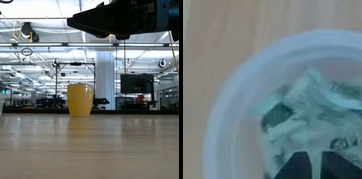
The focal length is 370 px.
- What depth would a depth sensor at the camera report for the sweetener packets near column 334, row 127?
[a] 17.0 centimetres
[b] 57.5 centimetres
[c] 31.3 centimetres
- [a]
- Tell me: the spot at pixel column 351, row 104 or the spot at pixel column 332, row 1, which is nearer the camera?
[a] the spot at pixel column 332, row 1
[b] the spot at pixel column 351, row 104
- [b]
- From this vantage point, how far off is the spot at pixel column 233, row 29?
[a] 11.0 centimetres
[b] 45.1 centimetres
[c] 91.3 centimetres
[d] 22.3 centimetres
- [d]
- For this image, determine the depth of the spot at pixel column 260, row 32.
[a] 10.0 centimetres
[b] 21.7 centimetres
[c] 4.6 centimetres
[d] 47.3 centimetres
- [b]
- the depth at the spot at pixel column 193, row 100?
[a] 2.3 centimetres
[b] 10.5 centimetres
[c] 22.7 centimetres
[d] 4.9 centimetres
- [c]
- Between the spot at pixel column 183, row 122 and the spot at pixel column 281, row 110, what's closest to the camera?
[a] the spot at pixel column 281, row 110
[b] the spot at pixel column 183, row 122
- [a]
